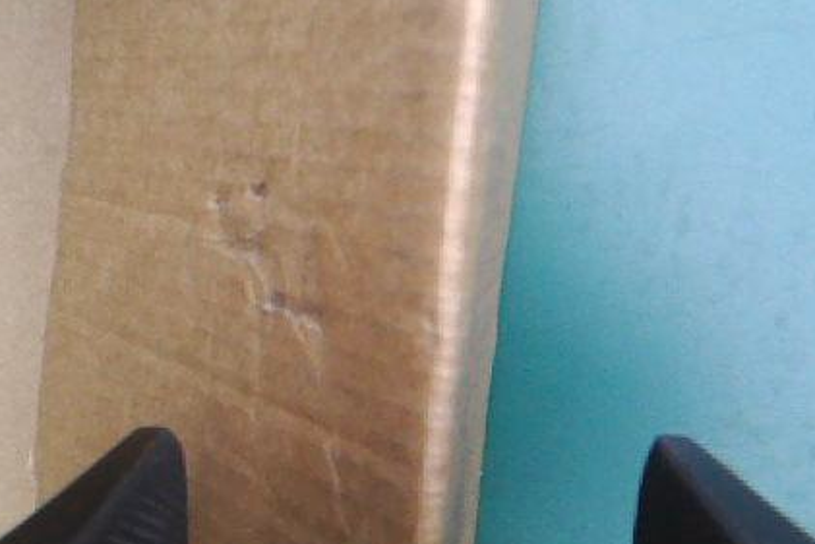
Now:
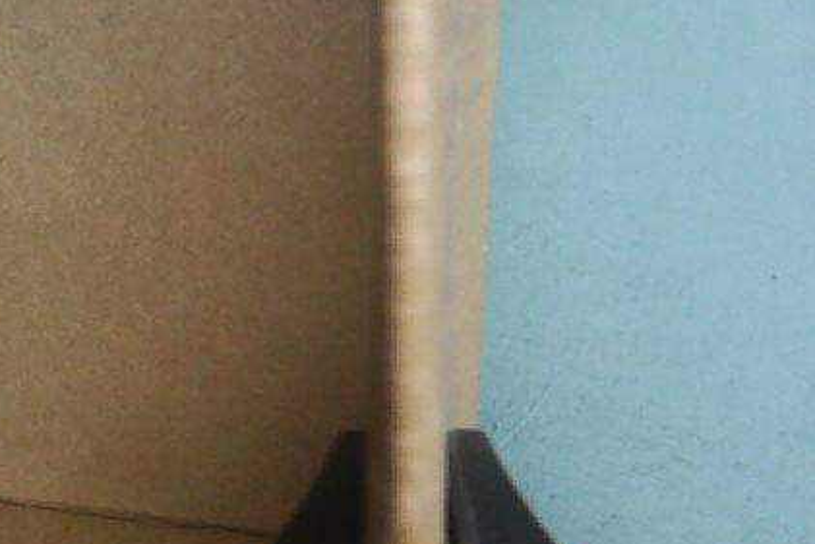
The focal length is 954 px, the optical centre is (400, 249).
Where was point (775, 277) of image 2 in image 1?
[800, 109]
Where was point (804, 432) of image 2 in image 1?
out of view
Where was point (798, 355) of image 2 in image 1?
out of view
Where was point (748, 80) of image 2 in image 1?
out of view
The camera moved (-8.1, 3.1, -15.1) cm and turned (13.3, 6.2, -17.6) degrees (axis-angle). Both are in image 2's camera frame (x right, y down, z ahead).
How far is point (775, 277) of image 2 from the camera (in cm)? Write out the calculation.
Match in image 1: (800, 109)
Lens distortion: small
Without the rotation = (800, 109) rotated by (-13.3, -6.2, 17.6) degrees = (676, 438)
Parallax in y = 438 - 277 = 161 px
Pixels from centre = 438 - 249 = 189 px
Depth = (focal length * move down - pixels from centre * move ahead) / parallax = (954 * 3.1 - 189 * (-15.1)) / 161 = (2957.4 - (-2853.9)) / 161 = 5811.3 / 161 = 36.1 cm
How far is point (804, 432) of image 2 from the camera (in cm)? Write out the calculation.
Match in image 1: out of view, so can't triangulate
Estimated depth: about 34.7 cm
